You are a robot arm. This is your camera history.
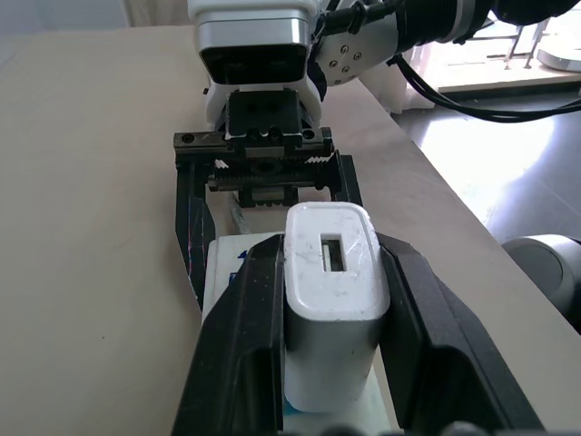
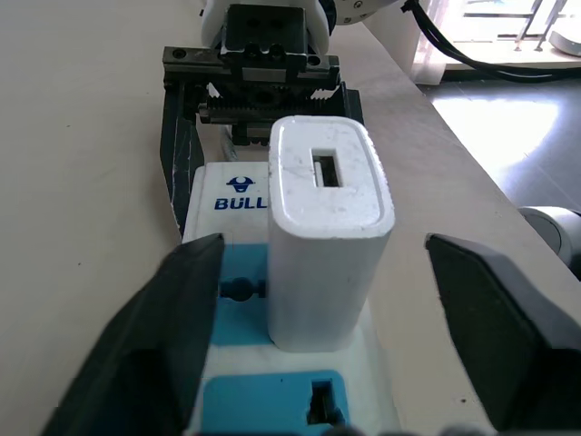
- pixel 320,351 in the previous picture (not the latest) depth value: 7.8 cm
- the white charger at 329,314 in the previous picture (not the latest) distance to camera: 7.1 cm
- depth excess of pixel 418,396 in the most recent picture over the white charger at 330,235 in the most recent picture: 6.0 cm
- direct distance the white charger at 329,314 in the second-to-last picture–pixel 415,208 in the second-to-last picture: 17.8 cm
